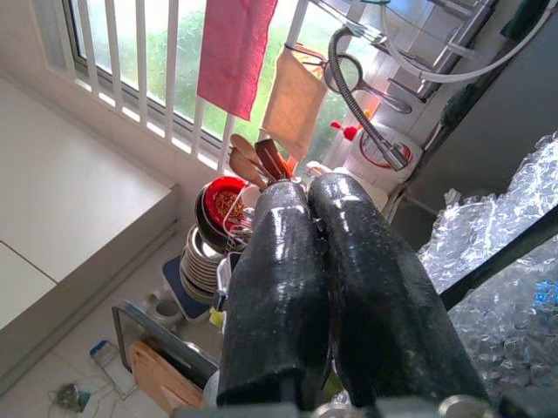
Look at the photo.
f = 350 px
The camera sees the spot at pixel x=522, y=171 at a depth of 7 in.
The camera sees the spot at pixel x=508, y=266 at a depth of 6 in.
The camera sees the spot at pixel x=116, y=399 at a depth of 35 in.
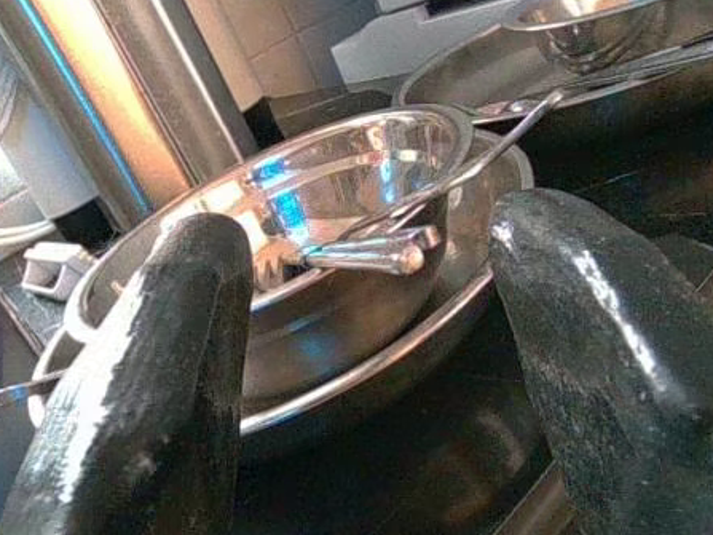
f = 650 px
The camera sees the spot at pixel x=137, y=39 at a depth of 14 in.
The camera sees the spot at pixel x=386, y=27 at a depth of 22 in.
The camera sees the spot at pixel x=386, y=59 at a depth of 23 in.
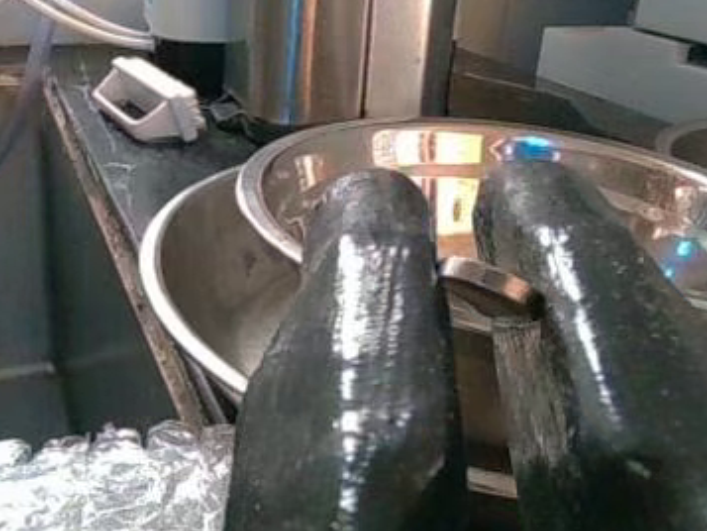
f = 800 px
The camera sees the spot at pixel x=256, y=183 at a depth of 8 in.
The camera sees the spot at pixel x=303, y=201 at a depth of 9 in.
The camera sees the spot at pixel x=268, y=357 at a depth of 3 in.
